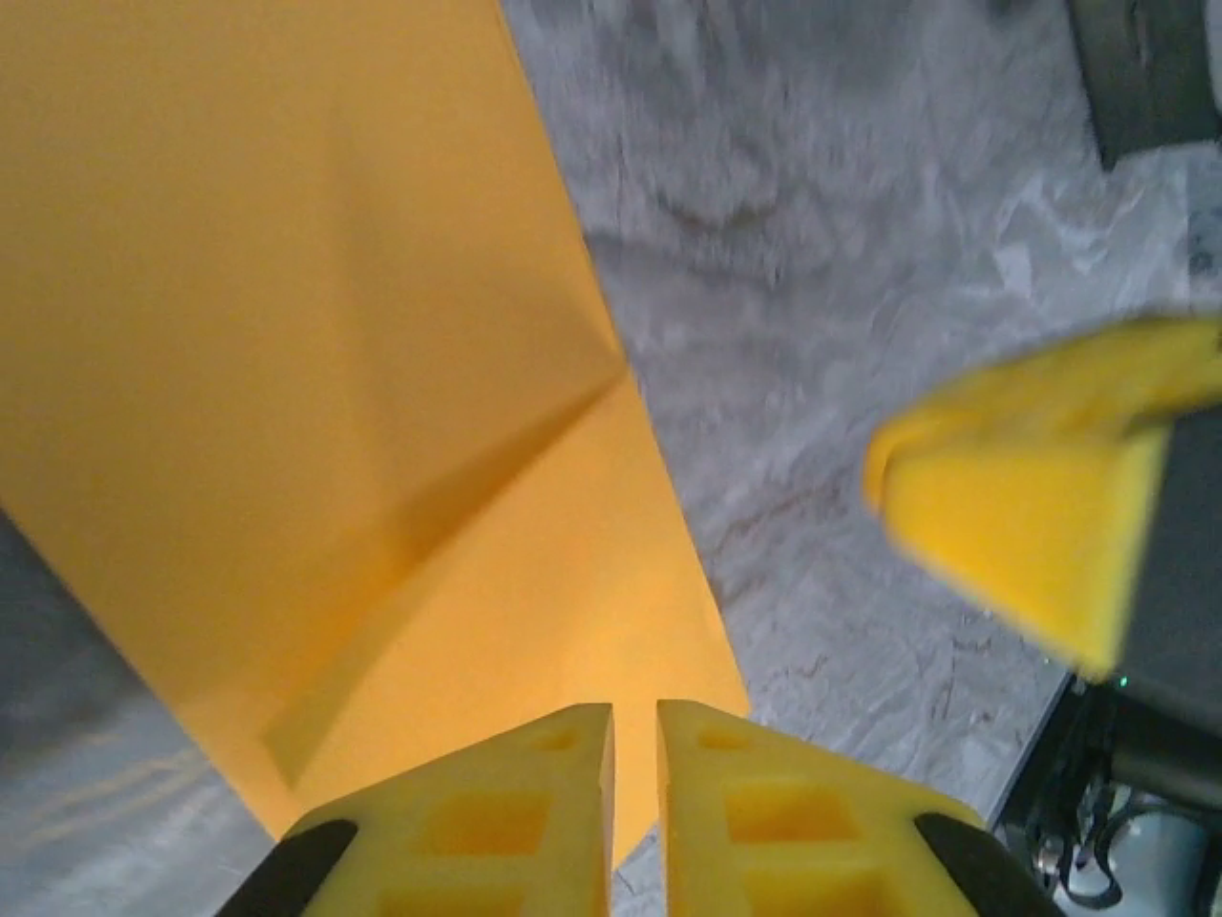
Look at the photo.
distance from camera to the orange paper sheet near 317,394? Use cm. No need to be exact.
11
